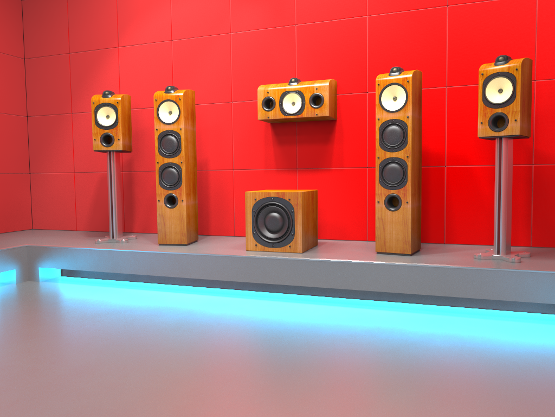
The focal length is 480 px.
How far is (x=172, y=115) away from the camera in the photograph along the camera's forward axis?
124 inches

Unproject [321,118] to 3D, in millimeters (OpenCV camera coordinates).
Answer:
(296, -601, 3222)

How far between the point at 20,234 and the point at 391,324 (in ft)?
10.2

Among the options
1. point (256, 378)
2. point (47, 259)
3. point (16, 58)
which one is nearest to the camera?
point (256, 378)

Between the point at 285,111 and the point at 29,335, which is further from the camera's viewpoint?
the point at 285,111

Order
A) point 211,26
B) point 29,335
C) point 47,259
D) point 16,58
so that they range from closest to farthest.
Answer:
point 29,335
point 47,259
point 211,26
point 16,58

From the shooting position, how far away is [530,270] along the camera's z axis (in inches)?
88.0

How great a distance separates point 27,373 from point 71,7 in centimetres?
331

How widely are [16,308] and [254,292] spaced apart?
1.32 metres

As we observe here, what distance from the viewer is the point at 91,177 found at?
405 centimetres

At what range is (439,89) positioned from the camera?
3.06 meters

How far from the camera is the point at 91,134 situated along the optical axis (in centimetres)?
402

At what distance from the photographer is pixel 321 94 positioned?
3.09 m

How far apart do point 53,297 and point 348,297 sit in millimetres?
1735

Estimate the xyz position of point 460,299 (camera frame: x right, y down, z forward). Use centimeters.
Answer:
(97, 48, 254)

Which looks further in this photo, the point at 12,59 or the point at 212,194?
the point at 12,59

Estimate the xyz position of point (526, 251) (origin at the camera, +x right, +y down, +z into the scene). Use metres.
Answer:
(1.37, 0.24, 2.63)

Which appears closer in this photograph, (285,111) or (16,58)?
(285,111)

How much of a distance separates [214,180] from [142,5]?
1500mm

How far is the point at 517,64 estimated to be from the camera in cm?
239

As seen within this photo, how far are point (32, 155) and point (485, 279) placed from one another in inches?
150

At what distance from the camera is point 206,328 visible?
223 cm

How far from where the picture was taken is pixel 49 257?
3.24m
